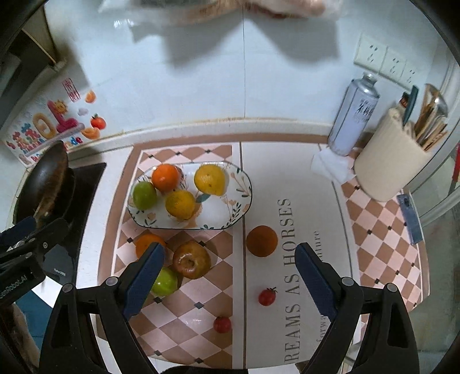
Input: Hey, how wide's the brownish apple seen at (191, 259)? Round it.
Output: 6 cm
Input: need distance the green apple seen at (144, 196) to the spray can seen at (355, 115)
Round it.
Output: 50 cm
